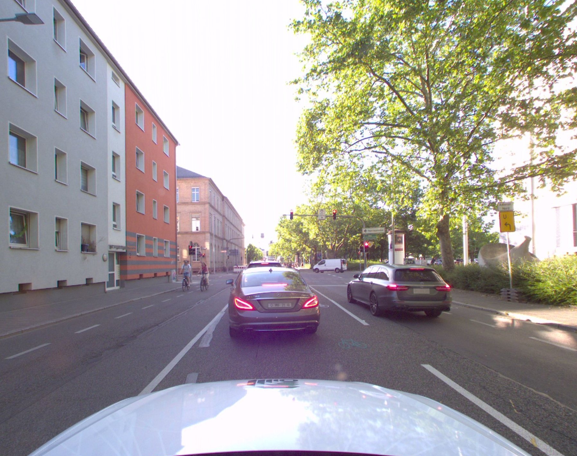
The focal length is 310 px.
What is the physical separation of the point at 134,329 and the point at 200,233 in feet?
125

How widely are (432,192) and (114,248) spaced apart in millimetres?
17197

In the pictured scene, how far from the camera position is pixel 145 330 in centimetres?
715

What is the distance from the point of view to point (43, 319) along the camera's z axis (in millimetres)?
8559

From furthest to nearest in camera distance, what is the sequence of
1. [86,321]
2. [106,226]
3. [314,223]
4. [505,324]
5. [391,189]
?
[314,223], [391,189], [106,226], [86,321], [505,324]

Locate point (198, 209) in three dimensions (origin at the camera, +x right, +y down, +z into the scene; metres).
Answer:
(-13.12, -2.48, 44.42)

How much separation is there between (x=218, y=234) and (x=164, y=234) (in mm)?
28525

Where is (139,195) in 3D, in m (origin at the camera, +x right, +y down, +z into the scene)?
(-10.04, -2.12, 20.58)

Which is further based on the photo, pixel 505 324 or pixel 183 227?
pixel 183 227

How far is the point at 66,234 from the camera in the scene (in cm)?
1246

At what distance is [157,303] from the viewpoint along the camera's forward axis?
1228 cm

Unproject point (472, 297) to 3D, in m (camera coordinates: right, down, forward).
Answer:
(7.22, 2.74, 12.73)

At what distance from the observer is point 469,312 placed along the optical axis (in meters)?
9.59

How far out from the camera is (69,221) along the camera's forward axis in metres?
12.6

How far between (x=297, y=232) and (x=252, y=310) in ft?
204

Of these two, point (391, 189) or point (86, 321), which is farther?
point (391, 189)

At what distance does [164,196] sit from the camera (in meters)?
24.6

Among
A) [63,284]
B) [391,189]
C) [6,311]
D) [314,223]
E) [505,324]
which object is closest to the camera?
[505,324]

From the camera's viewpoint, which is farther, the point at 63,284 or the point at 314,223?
the point at 314,223

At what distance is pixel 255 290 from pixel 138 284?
16559 millimetres

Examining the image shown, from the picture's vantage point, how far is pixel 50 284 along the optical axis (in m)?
11.2

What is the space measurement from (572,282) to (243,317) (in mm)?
10015

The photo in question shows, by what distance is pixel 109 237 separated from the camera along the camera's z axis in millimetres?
15917
